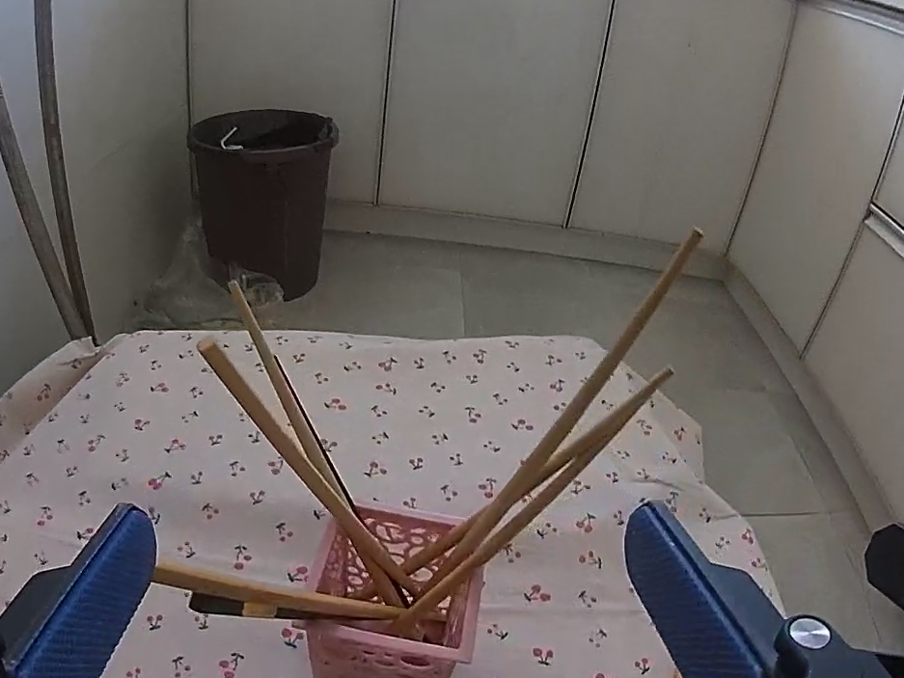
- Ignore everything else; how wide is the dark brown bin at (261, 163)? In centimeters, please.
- 22 centimeters
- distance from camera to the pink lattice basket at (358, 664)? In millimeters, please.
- Maybe 254 millimeters.
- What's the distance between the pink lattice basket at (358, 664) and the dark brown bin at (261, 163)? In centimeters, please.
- Straight line: 77 centimeters.
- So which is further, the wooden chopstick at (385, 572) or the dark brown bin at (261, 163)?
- The dark brown bin, by depth.
